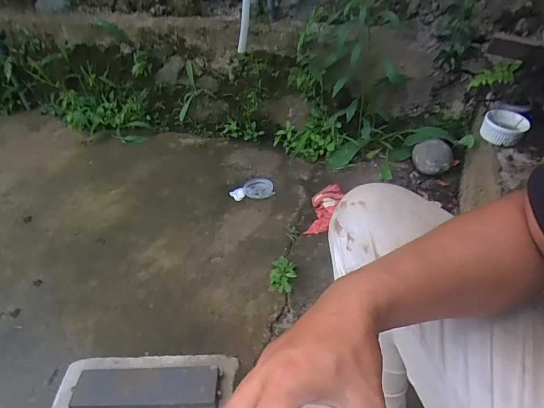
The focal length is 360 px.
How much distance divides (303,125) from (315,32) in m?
0.332

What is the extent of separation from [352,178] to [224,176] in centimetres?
40.5

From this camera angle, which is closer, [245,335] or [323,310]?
[323,310]

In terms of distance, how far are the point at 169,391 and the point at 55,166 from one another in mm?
1018

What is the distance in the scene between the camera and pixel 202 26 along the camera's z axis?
1.132 meters

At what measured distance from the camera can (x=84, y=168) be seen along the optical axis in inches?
47.24

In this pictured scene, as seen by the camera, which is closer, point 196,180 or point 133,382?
point 133,382

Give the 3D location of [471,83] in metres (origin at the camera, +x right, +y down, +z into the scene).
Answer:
(0.572, -0.344, 1.032)

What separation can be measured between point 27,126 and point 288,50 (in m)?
1.096

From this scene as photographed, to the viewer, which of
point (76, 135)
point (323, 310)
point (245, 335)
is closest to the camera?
point (323, 310)

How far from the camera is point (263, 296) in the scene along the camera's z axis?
83.8 cm

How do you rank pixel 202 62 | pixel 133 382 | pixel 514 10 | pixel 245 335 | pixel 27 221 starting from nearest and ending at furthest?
pixel 133 382 < pixel 245 335 < pixel 514 10 < pixel 27 221 < pixel 202 62

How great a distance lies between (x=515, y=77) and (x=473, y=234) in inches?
33.87

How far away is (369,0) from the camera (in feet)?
3.359

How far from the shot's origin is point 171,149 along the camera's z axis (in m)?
1.264

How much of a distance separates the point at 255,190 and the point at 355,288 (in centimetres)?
81.6

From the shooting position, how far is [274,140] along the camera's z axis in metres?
1.241

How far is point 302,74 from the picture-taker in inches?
43.38

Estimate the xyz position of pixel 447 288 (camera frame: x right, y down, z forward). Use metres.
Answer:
(0.149, 0.072, 0.307)

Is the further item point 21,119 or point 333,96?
point 21,119

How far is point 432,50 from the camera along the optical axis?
1.021 m

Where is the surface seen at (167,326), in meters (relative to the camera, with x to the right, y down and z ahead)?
(-0.230, 0.269, 0.783)

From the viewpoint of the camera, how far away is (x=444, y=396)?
0.378 metres
